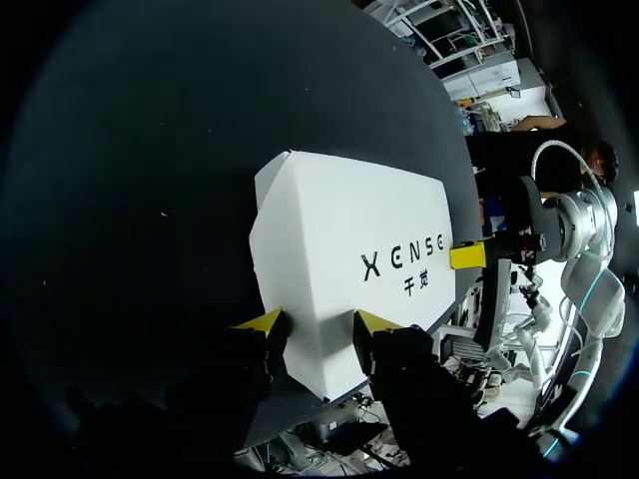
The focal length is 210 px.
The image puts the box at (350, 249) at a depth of 11cm.
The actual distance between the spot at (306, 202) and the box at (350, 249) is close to 4cm.
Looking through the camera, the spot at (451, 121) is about 45cm away.
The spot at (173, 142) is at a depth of 9cm.
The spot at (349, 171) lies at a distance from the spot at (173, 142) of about 11cm.
